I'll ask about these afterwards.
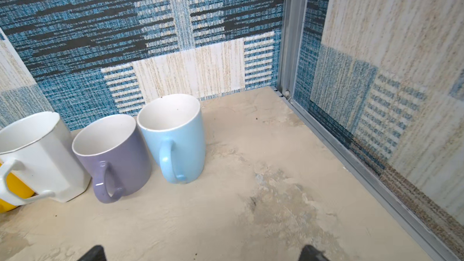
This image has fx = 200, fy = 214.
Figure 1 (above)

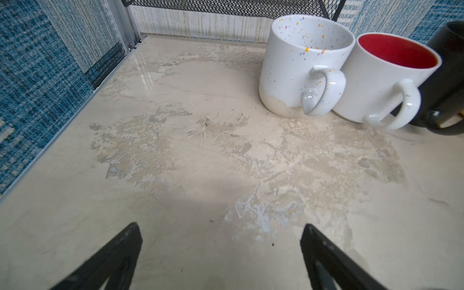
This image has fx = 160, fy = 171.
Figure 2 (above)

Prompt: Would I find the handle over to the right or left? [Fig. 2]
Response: right

